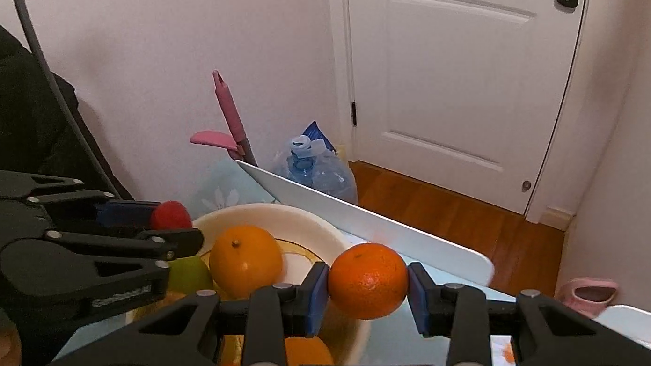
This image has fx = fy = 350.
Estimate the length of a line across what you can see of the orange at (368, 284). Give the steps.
Real size ≈ 3.0 cm
Edge pixels: (368, 243), (368, 320)
Size in the image = 320 - 243 = 77 px
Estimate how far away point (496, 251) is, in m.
1.226
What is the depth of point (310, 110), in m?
1.279
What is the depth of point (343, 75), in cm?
131.9
